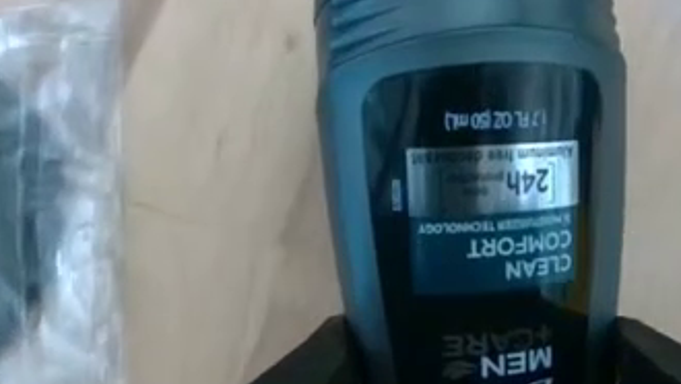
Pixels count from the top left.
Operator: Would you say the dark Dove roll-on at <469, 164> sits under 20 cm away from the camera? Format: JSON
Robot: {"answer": true}
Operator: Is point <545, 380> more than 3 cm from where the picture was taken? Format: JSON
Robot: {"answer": true}
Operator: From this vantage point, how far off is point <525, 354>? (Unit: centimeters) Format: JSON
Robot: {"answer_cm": 8.4}
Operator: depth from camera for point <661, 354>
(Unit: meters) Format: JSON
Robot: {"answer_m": 0.083}
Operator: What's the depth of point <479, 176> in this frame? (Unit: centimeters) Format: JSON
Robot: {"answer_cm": 8.1}
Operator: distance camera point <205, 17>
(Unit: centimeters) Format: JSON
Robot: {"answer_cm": 15.2}
